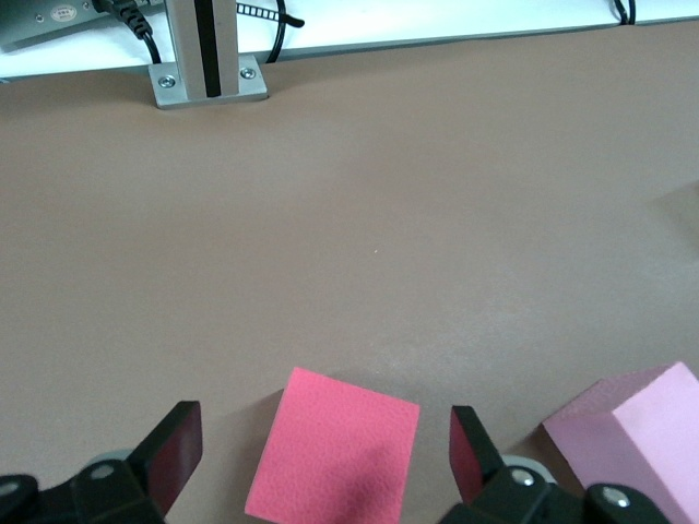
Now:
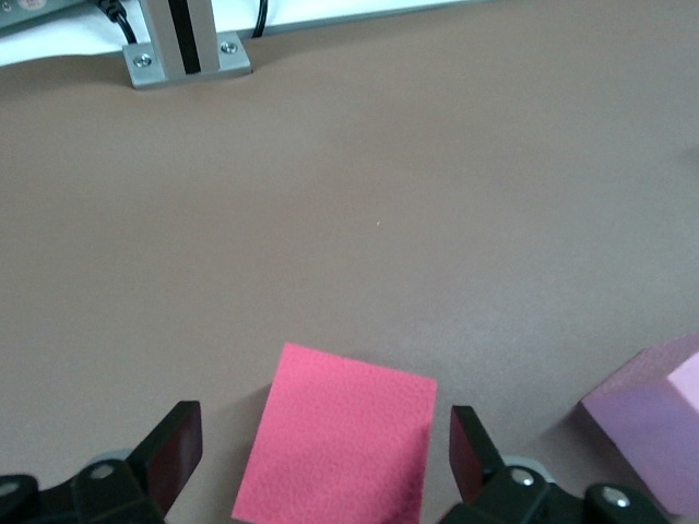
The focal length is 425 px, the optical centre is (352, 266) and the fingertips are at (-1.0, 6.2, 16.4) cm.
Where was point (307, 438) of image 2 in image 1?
[309, 450]
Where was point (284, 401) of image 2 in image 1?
[291, 417]
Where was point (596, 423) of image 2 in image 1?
[554, 443]
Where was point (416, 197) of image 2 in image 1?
[411, 228]
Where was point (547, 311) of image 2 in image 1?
[520, 341]
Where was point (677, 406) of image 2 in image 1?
[619, 436]
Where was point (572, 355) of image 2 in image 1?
[538, 381]
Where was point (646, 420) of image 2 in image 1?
[593, 445]
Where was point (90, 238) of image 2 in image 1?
[108, 250]
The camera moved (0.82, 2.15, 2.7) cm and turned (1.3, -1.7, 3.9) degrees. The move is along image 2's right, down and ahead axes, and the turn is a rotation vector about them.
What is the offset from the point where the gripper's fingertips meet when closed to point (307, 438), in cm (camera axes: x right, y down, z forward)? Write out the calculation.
Match in image 1: (309, 450)
Lens distortion: small
Without the rotation = (309, 450) rotated by (-1.3, 1.7, -3.9) degrees = (334, 463)
Shift in x = 334 - 307 = 27 px
Pixels from centre = 334 - 352 = -18 px
Depth = (focal length · move right - pixels from centre · move ahead) / shift = (425 · 0.82 - (-18) · 2.7) / 27 = (348.5 - (-48.6)) / 27 = 397.1 / 27 = 14.7 cm
Right of the camera = (x - centre x) · depth / focal length = (307 - 352) · 14.7 / 425 = -1.6 cm
Down from the camera = (y - centre y) · depth / focal length = (438 - 266) · 14.7 / 425 = 5.9 cm
From the fingertips = (right, down, depth) - fingertips = (-1.6, 5.9, 14.7) - (-1.0, 6.2, 16.4) = (-0.6, -0.3, -1.7) cm
Is that point where the fingertips would close? yes
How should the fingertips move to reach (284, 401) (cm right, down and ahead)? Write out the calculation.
Match in image 1: (291, 417)
Lens distortion: small
Without the rotation = (291, 417) rotated by (-1.3, 1.7, -3.9) degrees = (314, 431)
Shift in x = 314 - 284 = 30 px
Pixels from centre = 314 - 352 = -38 px
Depth = (focal length · move right - pixels from centre · move ahead) / shift = (425 · 0.82 - (-38) · 2.7) / 30 = (348.5 - (-102.6)) / 30 = 451.1 / 30 = 15.0 cm
Right of the camera = (x - centre x) · depth / focal length = (284 - 352) · 15.0 / 425 = -2.4 cm
Down from the camera = (y - centre y) · depth / focal length = (401 - 266) · 15.0 / 425 = 4.8 cm
From the fingertips = (right, down, depth) - fingertips = (-2.4, 4.8, 15.0) - (-1.0, 6.2, 16.4) = (-1.4, -1.4, -1.4) cm
Is that point where the fingertips would close? maybe
